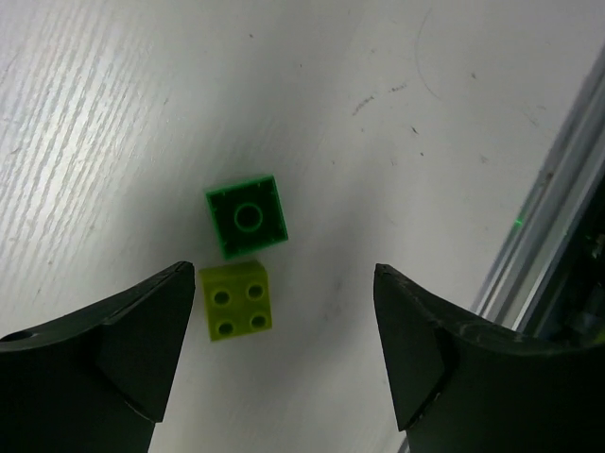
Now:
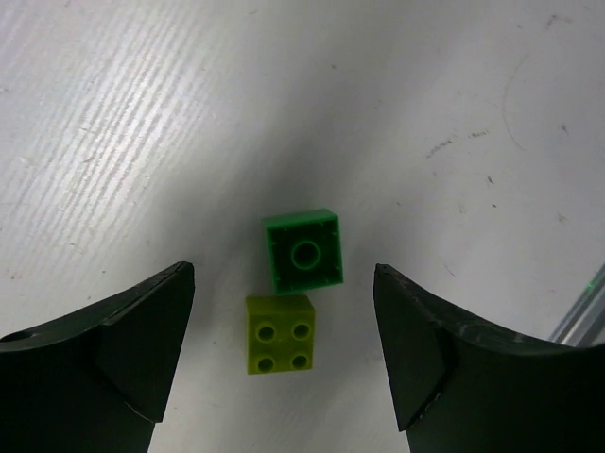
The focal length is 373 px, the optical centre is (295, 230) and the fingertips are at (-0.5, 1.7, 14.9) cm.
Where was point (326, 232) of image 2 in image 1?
[265, 193]
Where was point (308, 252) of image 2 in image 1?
[250, 214]
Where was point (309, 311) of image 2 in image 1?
[260, 272]
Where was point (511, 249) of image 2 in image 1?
[444, 194]
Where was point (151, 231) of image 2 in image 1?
[93, 216]
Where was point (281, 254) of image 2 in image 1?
[224, 219]
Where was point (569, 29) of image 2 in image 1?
out of view
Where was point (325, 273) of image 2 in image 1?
[270, 232]
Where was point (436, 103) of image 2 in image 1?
[354, 62]
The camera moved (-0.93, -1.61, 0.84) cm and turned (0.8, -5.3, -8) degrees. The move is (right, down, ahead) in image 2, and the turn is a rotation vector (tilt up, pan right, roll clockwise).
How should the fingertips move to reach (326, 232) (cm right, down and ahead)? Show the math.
Same point in image 1: (265, 193)
Lens distortion: small
Without the rotation = (265, 193) rotated by (-0.8, 5.3, 8) degrees = (305, 197)
Disparity in y = 197 - 232 = -35 px
Pixels from centre = 197 - 230 = -33 px
Depth = (focal length · move down - pixels from centre · move ahead) / disparity = (373 · (-1.61) - (-33) · 0.84) / (-35) = (-600.53 - (-27.72)) / (-35) = -572.81 / (-35) = 16.4 cm
Right of the camera = (x - centre x) · depth / focal length = (326 - 295) · 16.4 / 373 = 1.4 cm
Down from the camera = (y - centre y) · depth / focal length = (232 - 230) · 16.4 / 373 = 0.1 cm
From the fingertips = (right, down, depth) - fingertips = (1.4, 0.1, 16.4) - (-0.5, 1.7, 14.9) = (1.9, -1.6, 1.5) cm
Between the fingers? no
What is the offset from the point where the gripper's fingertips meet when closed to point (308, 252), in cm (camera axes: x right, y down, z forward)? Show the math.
Same point in image 1: (250, 214)
Lens distortion: small
Without the rotation = (250, 214) rotated by (-0.8, 5.3, 8) degrees = (287, 216)
Disparity in y = 216 - 252 = -36 px
Pixels from centre = 216 - 230 = -14 px
Depth = (focal length · move down - pixels from centre · move ahead) / disparity = (373 · (-1.61) - (-14) · 0.84) / (-36) = (-600.53 - (-11.76)) / (-36) = -588.77 / (-36) = 16.4 cm
Right of the camera = (x - centre x) · depth / focal length = (308 - 295) · 16.4 / 373 = 0.6 cm
Down from the camera = (y - centre y) · depth / focal length = (252 - 230) · 16.4 / 373 = 1.0 cm
From the fingertips = (right, down, depth) - fingertips = (0.6, 1.0, 16.4) - (-0.5, 1.7, 14.9) = (1.1, -0.7, 1.5) cm
Between the fingers? maybe
